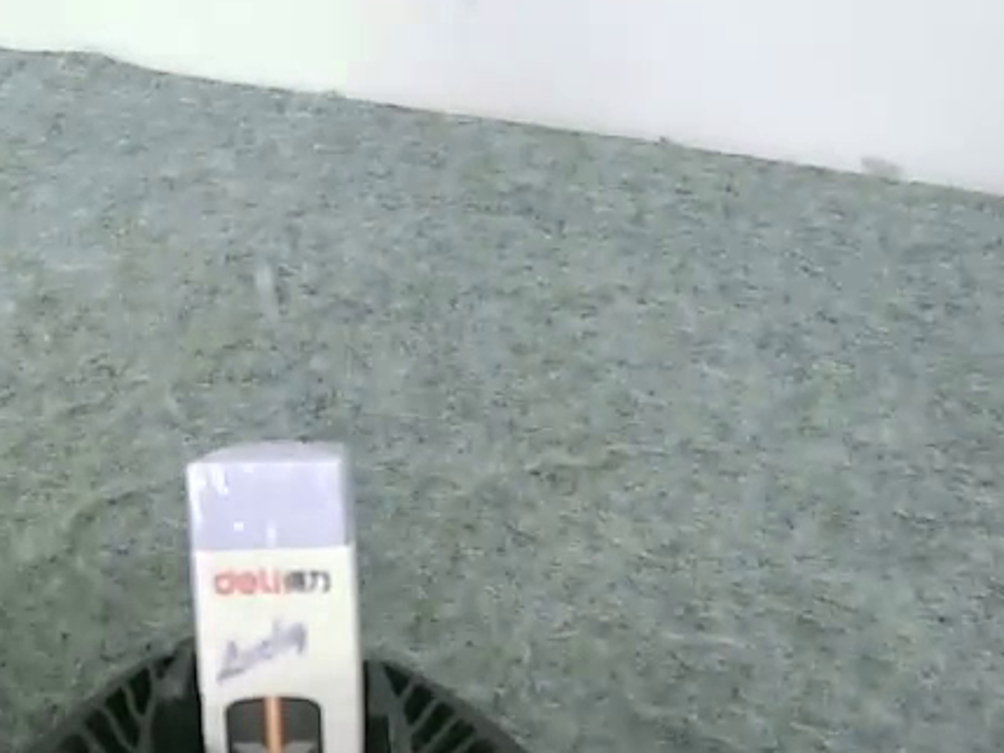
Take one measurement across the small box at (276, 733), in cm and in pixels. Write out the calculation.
Physical size ≈ 1.8 cm
Edges: (205, 738), (364, 728)
Apparent size = √((364 - 205)² + (738 - 728)²) = 159 px
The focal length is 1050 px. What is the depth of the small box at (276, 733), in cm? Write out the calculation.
Depth = focal length · physical size / apparent size = 1050 · 1.8 / 159 = 11.9 cm
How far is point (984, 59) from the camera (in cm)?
39.7
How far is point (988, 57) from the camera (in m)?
0.396
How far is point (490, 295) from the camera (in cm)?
37.9
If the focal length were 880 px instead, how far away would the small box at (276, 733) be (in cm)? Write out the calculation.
Depth = focal length · physical size / apparent size = 880 · 1.8 / 159 = 10.0 cm
